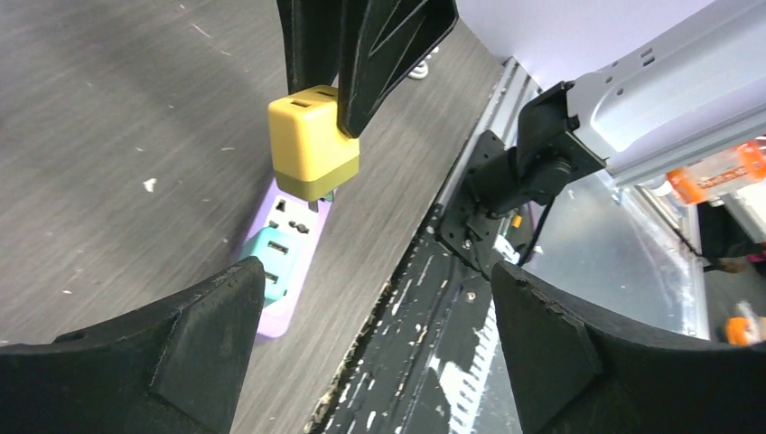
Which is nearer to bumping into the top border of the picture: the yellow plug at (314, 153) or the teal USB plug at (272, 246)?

The yellow plug.

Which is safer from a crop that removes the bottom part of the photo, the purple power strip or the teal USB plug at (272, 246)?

The teal USB plug.

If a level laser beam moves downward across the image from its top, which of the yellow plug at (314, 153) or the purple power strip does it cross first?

The yellow plug.

